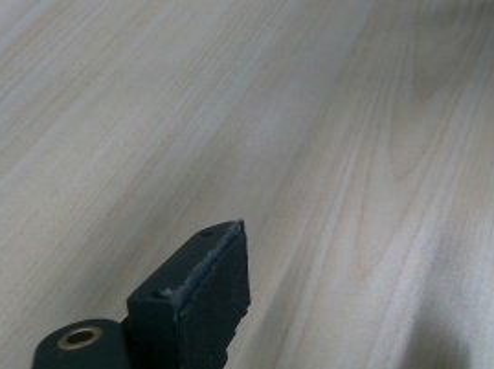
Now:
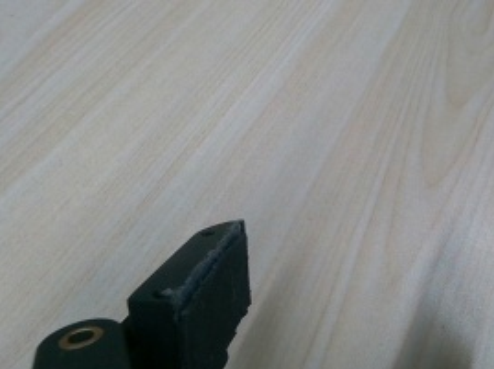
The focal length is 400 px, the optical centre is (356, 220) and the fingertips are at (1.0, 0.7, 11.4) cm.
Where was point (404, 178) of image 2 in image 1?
[373, 173]
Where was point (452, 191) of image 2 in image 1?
[421, 183]
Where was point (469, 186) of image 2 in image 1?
[438, 176]
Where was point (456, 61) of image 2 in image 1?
[423, 52]
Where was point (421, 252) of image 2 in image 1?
[390, 245]
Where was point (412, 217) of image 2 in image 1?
[381, 211]
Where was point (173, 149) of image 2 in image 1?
[140, 155]
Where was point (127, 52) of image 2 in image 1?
[91, 60]
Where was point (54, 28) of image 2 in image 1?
[16, 39]
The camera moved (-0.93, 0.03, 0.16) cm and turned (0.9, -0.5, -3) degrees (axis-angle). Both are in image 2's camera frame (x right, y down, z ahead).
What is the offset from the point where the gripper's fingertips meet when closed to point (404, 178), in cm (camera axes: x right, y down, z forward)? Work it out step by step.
In image 1: (373, 173)
Lens distortion: small
Corrected for the turn = (373, 173) rotated by (-0.9, 0.5, 3) degrees = (379, 180)
Parallax in x = 379 - 404 = -25 px
Pixels from centre = 379 - 356 = 23 px
Depth = (focal length · move right - pixels from centre · move ahead) / parallax = (400 · (-0.93) - 23 · 0.16) / (-25) = (-372 - 3.68) / (-25) = -375.68 / (-25) = 15.0 cm
Right of the camera = (x - centre x) · depth / focal length = (404 - 356) · 15.0 / 400 = 1.8 cm
Down from the camera = (y - centre y) · depth / focal length = (178 - 220) · 15.0 / 400 = -1.6 cm
Offset = (right, down, depth) - fingertips = (1.8, -1.6, 15.0) - (1.0, 0.7, 11.4) = (0.8, -2.3, 3.6) cm
Between the fingers? no
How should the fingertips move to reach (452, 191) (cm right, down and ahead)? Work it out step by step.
In image 1: (421, 183)
Lens distortion: small
Corrected for the turn = (421, 183) rotated by (-0.9, 0.5, 3) degrees = (426, 193)
Parallax in x = 426 - 452 = -26 px
Pixels from centre = 426 - 356 = 70 px
Depth = (focal length · move right - pixels from centre · move ahead) / parallax = (400 · (-0.93) - 70 · 0.16) / (-26) = (-372 - 11.2) / (-26) = -383.2 / (-26) = 14.7 cm
Right of the camera = (x - centre x) · depth / focal length = (452 - 356) · 14.7 / 400 = 3.5 cm
Down from the camera = (y - centre y) · depth / focal length = (191 - 220) · 14.7 / 400 = -1.1 cm
Offset = (right, down, depth) - fingertips = (3.5, -1.1, 14.7) - (1.0, 0.7, 11.4) = (2.5, -1.8, 3.3) cm
Between the fingers? no
